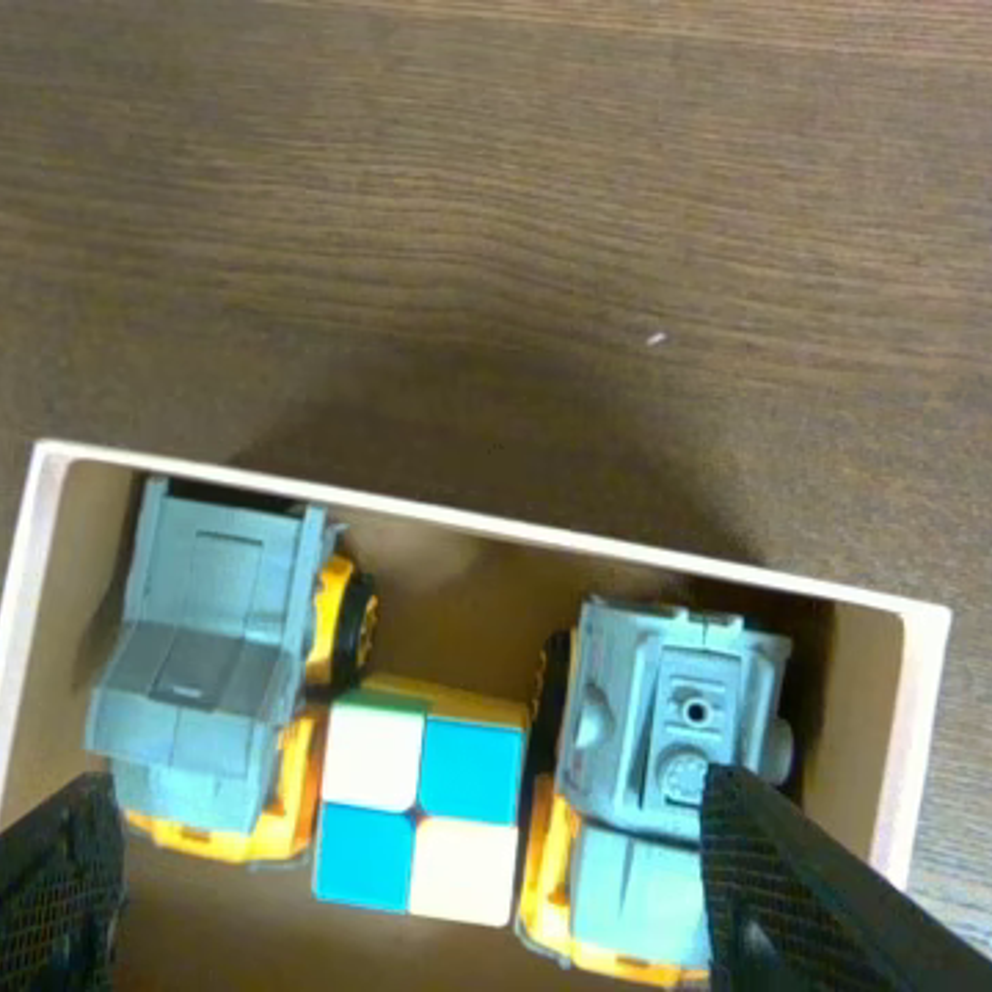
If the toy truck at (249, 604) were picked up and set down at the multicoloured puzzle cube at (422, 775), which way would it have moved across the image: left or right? right
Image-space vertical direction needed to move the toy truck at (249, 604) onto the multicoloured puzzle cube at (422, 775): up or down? down
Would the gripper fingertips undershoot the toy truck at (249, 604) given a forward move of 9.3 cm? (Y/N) Y
